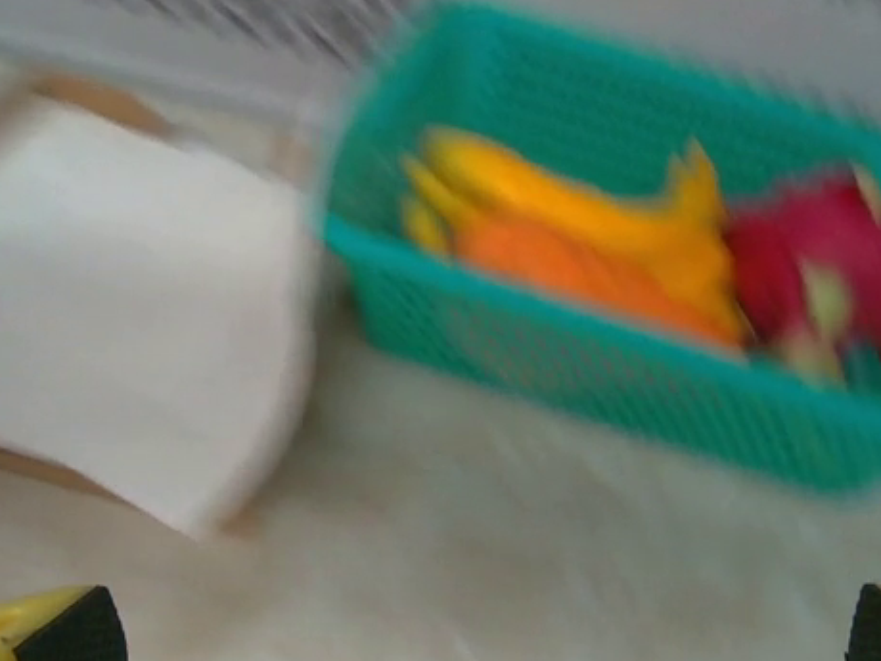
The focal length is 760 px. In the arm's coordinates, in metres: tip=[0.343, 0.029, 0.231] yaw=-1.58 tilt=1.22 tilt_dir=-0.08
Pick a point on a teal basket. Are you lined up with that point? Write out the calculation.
Teal basket: at (677, 372)
Spot straight below the gripper: below the image
Offset right in the image ≈ 0.115 m
Offset up in the image ≈ 0.181 m
Image right, in the arm's axes = (cos(yaw), sin(yaw)) = (cos(-1.58), sin(-1.58)) = (-0.009, -1.000)
Image up, in the arm's axes = (-sin(yaw), cos(yaw)) = (1.000, -0.009)
Move = offset right × image right + offset up × image up = 0.115 × (-0.009, -1.000) + 0.181 × (1.000, -0.009) = (0.180, -0.117) m
New position = tip + move = (0.343, 0.029) + (0.180, -0.117) = (0.523, -0.088) m
Distance to move = √(0.180² + (-0.117)²) = 0.215 m
Lined up (within 0.02 m)? 0.215 ≥ 0.02, so no
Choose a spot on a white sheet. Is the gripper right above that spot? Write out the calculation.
White sheet: at (83, 294)
Spot straight below the gripper: below the image
Offset right in the image ≈ -0.159 m
Offset up in the image ≈ 0.226 m
Image right, in the arm's axes = (cos(yaw), sin(yaw)) = (cos(-1.58), sin(-1.58)) = (-0.009, -1.000)
Image up, in the arm's axes = (-sin(yaw), cos(yaw)) = (1.000, -0.009)
Move = offset right × image right + offset up × image up = -0.159 × (-0.009, -1.000) + 0.226 × (1.000, -0.009) = (0.227, 0.157) m
New position = tip + move = (0.343, 0.029) + (0.227, 0.157) = (0.570, 0.186) m
Distance to move = √(0.227² + 0.157²) = 0.276 m
Lined up (within 0.02 m)? 0.276 ≥ 0.02, so no
